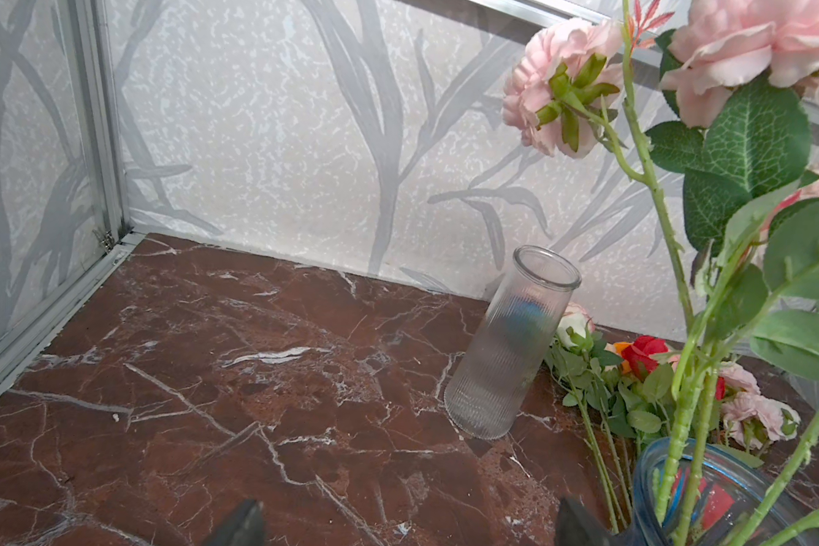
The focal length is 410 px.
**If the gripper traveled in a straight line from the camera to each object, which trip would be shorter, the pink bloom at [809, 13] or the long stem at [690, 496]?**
The pink bloom.

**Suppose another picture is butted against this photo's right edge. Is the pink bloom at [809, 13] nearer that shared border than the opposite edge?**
Yes.

